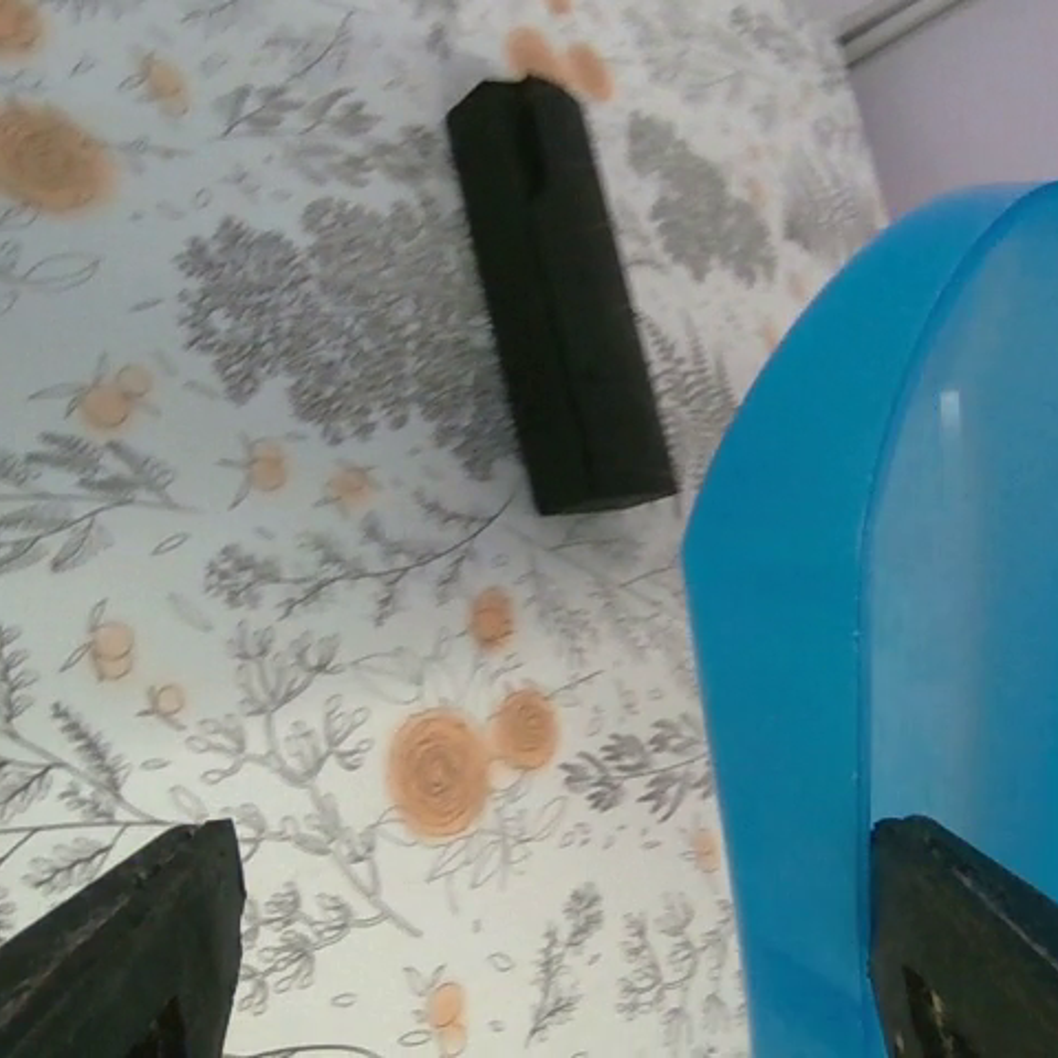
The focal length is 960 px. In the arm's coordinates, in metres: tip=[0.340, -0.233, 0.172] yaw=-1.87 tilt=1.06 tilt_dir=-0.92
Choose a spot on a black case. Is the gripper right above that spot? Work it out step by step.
Black case: at (587, 428)
Where the gripper would land: (6, 876)
Gap right in the image ≈ 0.153 m
Gap up in the image ≈ 0.148 m
Image right, in the arm's axes = (cos(yaw), sin(yaw)) = (cos(-1.87), sin(-1.87)) = (-0.295, -0.956)
Image up, in the arm's axes = (-sin(yaw), cos(yaw)) = (0.956, -0.295)
Move = gap right × image right + gap up × image up = 0.153 × (-0.295, -0.956) + 0.148 × (0.956, -0.295) = (0.096, -0.190) m
New position = tip + move = (0.340, -0.233) + (0.096, -0.190) = (0.436, -0.423) m
Distance to move = √(0.096² + (-0.190)²) = 0.213 m
Lined up (within 0.02 m)? 0.213 ≥ 0.02, so no
